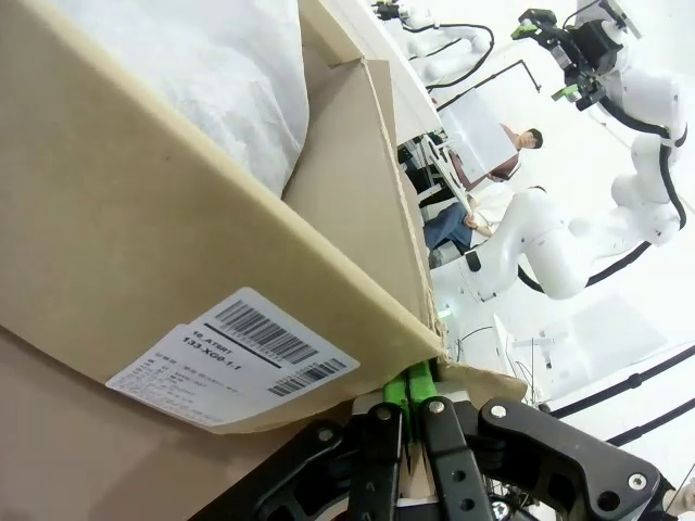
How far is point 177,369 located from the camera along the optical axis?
0.11 meters

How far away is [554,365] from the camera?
3.489ft

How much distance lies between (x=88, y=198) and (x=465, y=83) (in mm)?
2891

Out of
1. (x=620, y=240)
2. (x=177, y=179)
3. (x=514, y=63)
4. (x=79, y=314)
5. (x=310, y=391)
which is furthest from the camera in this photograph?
(x=514, y=63)

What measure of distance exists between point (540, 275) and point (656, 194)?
0.34 m

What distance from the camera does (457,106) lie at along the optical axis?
8.205 ft

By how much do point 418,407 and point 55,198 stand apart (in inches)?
4.25

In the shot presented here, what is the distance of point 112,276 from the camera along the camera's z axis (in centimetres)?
8.1

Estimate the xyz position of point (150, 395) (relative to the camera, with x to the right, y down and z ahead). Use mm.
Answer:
(-71, 46, 123)

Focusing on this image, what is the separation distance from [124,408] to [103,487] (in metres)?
0.04

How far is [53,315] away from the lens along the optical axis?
8.9 centimetres

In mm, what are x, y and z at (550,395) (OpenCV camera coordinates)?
(572, 367, 989)

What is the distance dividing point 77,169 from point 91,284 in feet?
0.11

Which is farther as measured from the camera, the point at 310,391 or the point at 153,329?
the point at 310,391

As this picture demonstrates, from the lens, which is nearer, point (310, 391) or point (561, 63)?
point (310, 391)

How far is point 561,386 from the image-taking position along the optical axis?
98.0 cm

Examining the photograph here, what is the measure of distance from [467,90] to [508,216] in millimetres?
2127

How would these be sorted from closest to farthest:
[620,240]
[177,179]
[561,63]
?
[177,179]
[561,63]
[620,240]

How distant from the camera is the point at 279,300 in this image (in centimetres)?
9.1

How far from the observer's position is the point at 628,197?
765 millimetres

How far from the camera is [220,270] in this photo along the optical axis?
0.08 m

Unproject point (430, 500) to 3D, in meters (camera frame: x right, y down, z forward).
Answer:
(0.018, 0.053, 0.078)

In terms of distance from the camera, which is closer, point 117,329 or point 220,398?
point 117,329
